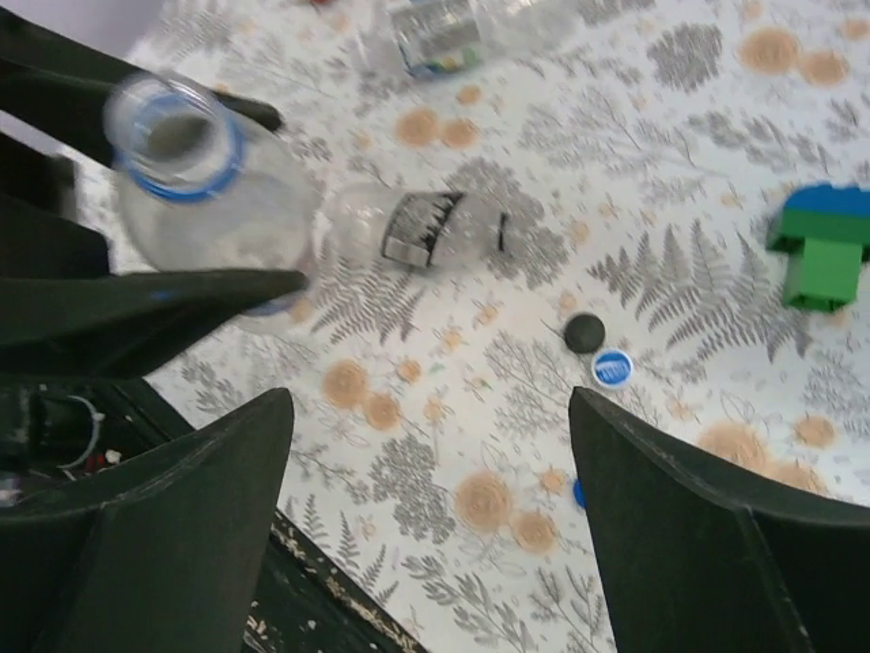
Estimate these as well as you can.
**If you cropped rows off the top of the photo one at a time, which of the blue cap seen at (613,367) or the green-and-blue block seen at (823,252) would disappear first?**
The green-and-blue block.

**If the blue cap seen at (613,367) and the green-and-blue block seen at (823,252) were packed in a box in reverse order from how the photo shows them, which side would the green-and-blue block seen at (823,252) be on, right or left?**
Left.

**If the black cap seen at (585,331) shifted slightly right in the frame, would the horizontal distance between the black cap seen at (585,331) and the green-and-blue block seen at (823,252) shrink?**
Yes.

